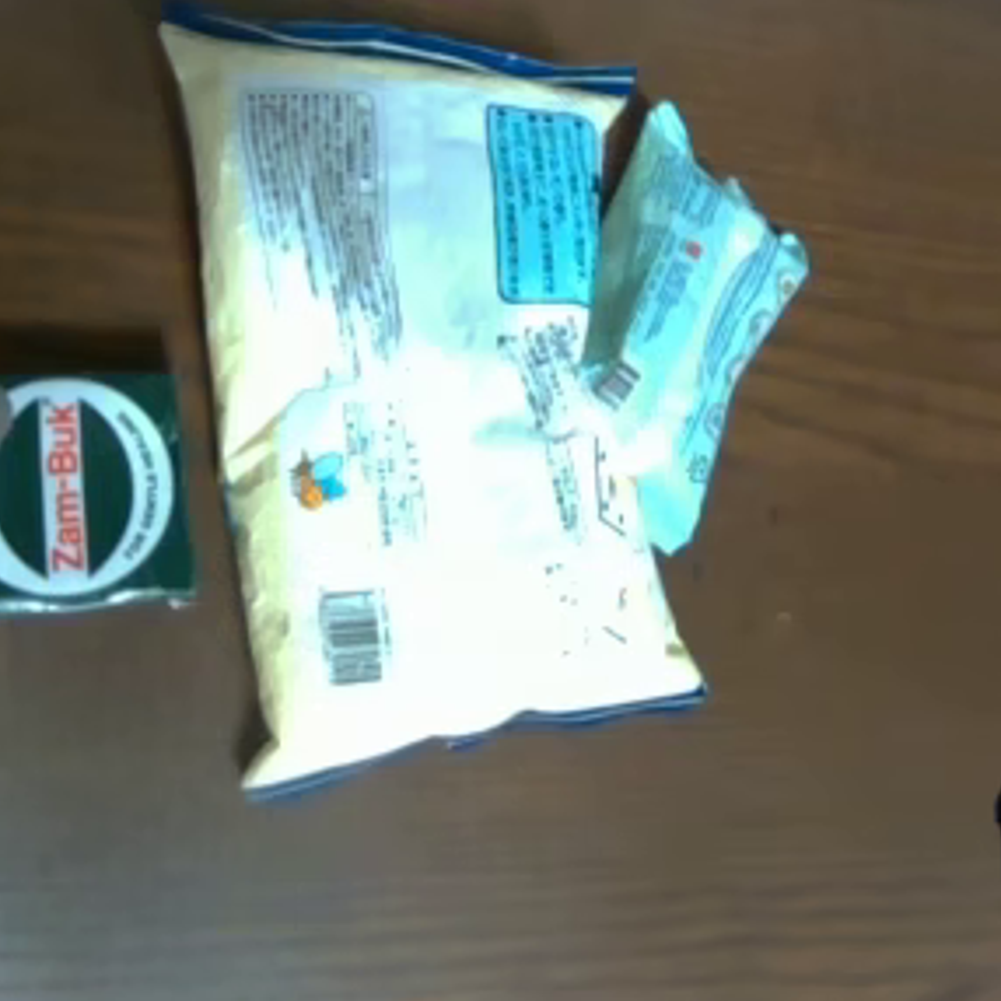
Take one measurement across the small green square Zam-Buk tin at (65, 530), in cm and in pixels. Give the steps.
Physical span ~ 5.9 cm
Endpoints: (62, 381), (67, 612)
Apparent span = sqrt((67 - 62)**2 + (612 - 381)**2) = 231 px
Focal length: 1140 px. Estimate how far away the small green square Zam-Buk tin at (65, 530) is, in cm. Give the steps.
Distance = focal length * physical span / apparent span = 1140 * 5.9 / 231 = 29.1 cm
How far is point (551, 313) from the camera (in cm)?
29.6
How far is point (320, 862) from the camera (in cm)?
32.3
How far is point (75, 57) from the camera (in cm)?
33.7
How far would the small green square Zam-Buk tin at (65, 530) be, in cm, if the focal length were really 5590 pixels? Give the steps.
Distance = focal length * physical span / apparent span = 5590 * 5.9 / 231 = 142.8 cm
